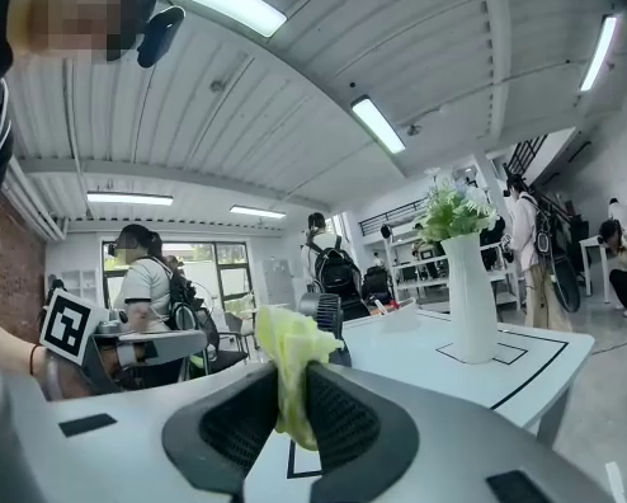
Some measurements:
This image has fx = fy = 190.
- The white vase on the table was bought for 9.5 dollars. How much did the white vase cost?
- 9.5 dollars
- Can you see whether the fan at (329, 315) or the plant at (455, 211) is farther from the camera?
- the fan
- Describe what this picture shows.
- A wide-angle view from a gripper shows a bright indoor room with white tables, a white vase of greenery and flowers, and several people wearing backpacks.
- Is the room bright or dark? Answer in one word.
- Bright
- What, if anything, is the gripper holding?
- The gripper is holding a crumpled, soft-looking yellow-green item between its jaws.
